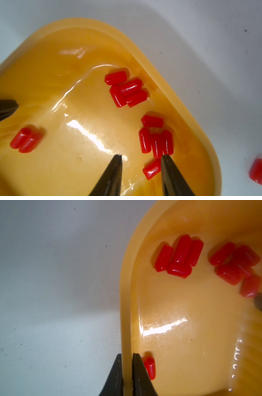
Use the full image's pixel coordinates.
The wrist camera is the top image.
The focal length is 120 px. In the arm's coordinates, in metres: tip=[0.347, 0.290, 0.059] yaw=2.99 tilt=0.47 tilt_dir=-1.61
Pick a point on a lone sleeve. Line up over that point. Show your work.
Lone sleeve: pixel (260, 171)
Spot straight below the gripper: (141, 140)
Error right in the image ≈ 0.128 m
Error up in the image ≈ -0.028 m
Image right, in the arm's axes = (cos(yaw), sin(yaw)) = (cos(2.99), sin(2.99)) = (-0.989, 0.151)
Image up, in the arm's axes = (-sin(yaw), cos(yaw)) = (-0.151, -0.989)
Move = error right × image right + error up × image up = 0.128 × (-0.989, 0.151) + (-0.028) × (-0.151, -0.989) = (-0.122, 0.047) m
Goal = tip + move = (0.347, 0.290) + (-0.122, 0.047) = (0.225, 0.337) m
Length of the move = √((-0.122)² + 0.047²) = 0.131 m
Lined up before moving (within 0.02 m)? 0.131 ≥ 0.02, so no
